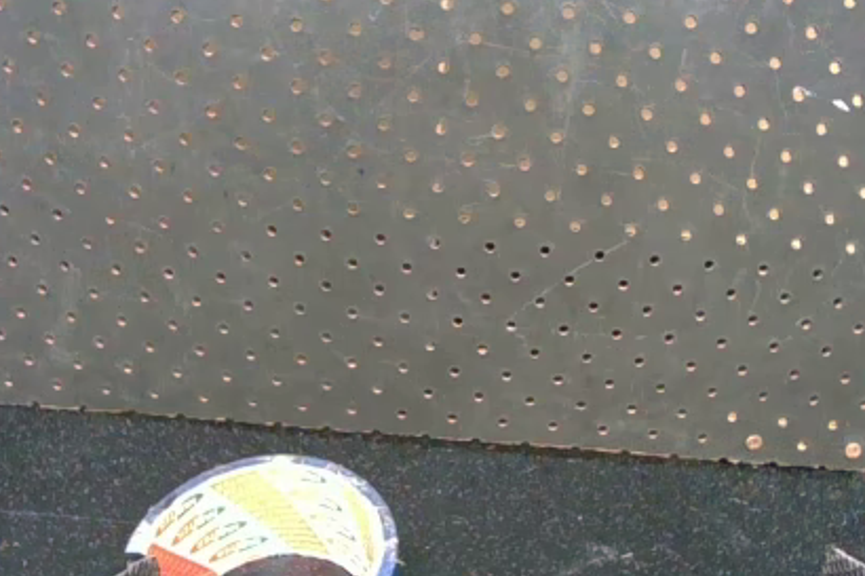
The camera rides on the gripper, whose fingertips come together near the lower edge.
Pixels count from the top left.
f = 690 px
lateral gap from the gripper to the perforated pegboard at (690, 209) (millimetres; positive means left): -85
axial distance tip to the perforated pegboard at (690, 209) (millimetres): 232
